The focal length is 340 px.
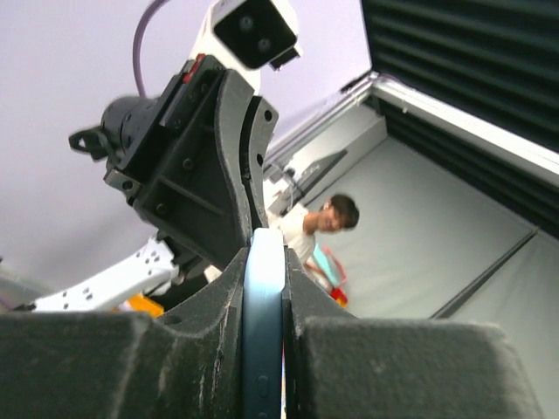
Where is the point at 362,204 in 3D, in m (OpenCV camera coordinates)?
(0.698, -0.079, 2.980)

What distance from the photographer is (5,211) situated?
0.637 meters

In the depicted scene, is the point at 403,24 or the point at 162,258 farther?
the point at 403,24

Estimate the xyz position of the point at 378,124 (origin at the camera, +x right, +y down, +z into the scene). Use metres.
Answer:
(0.879, -0.811, 3.097)

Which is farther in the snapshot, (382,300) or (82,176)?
(382,300)

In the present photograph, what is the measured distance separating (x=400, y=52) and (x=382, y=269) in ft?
5.327

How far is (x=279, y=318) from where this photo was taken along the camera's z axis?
0.307ft

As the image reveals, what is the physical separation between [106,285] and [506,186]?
8.793ft

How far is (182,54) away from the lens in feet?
2.043

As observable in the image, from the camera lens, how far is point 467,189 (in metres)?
2.708

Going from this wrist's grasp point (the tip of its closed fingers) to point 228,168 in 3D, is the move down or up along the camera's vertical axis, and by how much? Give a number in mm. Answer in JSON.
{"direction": "up", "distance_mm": 42}

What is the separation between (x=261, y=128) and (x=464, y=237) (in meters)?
2.678

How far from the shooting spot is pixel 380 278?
100.46 inches

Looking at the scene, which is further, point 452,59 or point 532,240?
point 532,240

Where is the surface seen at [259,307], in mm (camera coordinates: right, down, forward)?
(-6, 26, 94)

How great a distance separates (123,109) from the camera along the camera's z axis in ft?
0.795

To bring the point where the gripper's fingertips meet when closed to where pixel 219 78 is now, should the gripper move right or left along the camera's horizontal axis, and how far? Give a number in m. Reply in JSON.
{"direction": "left", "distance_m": 0.028}

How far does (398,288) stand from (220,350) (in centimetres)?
259.7

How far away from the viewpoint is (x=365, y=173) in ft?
10.357

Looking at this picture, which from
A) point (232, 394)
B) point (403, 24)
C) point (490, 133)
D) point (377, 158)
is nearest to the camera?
point (232, 394)

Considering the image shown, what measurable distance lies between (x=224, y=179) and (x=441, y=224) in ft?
9.044

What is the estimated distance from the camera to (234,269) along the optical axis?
115 millimetres

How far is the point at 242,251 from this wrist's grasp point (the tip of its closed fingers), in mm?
16

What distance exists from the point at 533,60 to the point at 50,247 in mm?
2155

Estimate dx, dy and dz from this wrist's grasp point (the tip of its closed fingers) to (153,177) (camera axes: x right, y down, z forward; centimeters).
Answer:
(-6.3, -3.8, 3.6)

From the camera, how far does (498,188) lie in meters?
2.460

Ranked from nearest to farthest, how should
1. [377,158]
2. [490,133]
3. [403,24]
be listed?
[490,133] < [403,24] < [377,158]
